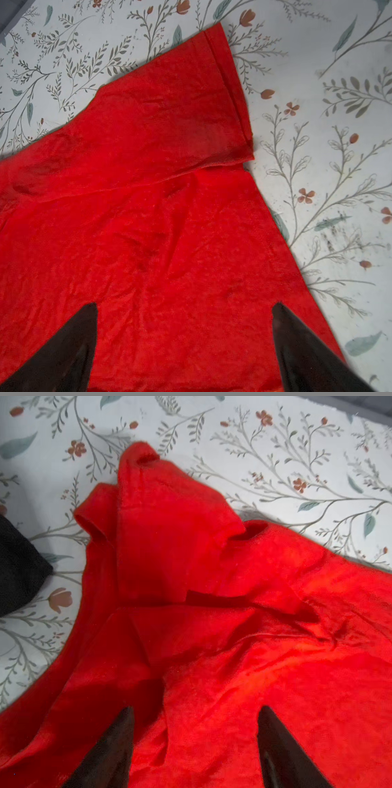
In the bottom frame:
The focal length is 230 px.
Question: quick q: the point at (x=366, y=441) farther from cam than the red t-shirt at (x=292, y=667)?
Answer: yes

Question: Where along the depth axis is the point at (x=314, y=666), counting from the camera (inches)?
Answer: ~8.0 inches

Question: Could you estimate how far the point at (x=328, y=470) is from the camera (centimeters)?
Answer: ~25.1 centimeters

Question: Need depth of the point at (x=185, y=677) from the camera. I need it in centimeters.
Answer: ~14.4 centimeters

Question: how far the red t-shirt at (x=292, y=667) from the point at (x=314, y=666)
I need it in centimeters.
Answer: ~2.2 centimeters

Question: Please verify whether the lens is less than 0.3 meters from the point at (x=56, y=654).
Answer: yes

